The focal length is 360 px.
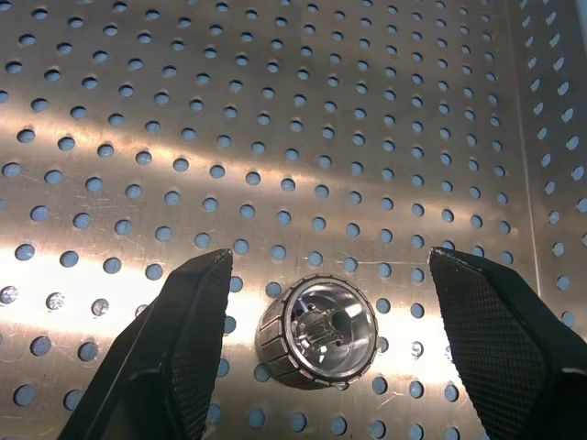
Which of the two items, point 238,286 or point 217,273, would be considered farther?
point 238,286

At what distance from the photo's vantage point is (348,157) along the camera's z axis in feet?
0.69

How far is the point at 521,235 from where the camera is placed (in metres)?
0.22

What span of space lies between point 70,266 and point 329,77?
0.585ft

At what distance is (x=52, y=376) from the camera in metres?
0.14

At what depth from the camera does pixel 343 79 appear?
0.746ft

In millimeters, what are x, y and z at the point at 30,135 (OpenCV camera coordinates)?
(-127, -42, 176)

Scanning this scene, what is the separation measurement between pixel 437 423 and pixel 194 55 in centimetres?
23.3

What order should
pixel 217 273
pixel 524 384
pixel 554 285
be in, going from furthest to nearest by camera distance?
1. pixel 554 285
2. pixel 217 273
3. pixel 524 384

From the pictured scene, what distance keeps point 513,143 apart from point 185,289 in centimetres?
25.0

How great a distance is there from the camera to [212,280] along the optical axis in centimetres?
8.4

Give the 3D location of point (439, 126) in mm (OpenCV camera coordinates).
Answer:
(98, -61, 234)

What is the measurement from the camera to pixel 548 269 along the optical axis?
21.6cm

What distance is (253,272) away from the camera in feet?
0.58

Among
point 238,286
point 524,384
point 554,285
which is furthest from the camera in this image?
point 554,285

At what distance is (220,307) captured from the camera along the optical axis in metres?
0.09

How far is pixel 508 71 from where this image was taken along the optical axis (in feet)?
0.86

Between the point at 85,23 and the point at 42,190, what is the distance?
10.2cm

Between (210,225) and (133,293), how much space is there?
0.05m

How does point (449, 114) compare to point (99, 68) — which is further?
point (449, 114)

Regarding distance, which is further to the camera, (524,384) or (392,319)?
(392,319)

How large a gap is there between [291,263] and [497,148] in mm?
164

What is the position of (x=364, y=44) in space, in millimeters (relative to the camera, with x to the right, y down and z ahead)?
(51, -119, 244)
